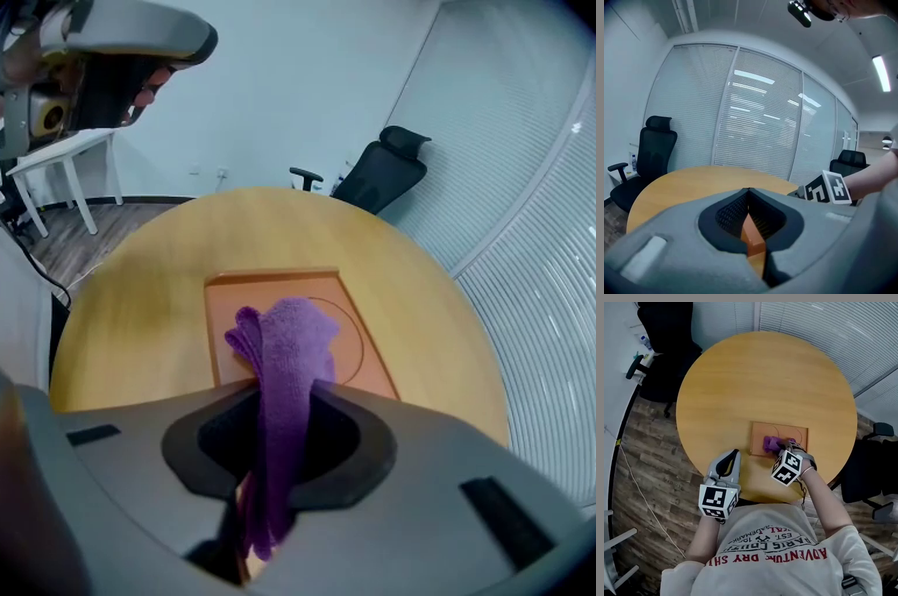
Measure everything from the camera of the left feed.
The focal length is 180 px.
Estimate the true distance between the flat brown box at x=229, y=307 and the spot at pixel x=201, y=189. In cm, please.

190.7 centimetres

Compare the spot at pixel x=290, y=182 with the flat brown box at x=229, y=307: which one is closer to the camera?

the flat brown box at x=229, y=307

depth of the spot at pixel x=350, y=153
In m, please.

1.348 metres

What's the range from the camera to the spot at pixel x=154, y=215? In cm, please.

125.8 centimetres

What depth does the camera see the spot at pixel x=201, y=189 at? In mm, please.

1438 millimetres

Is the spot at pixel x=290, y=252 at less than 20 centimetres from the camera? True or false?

false

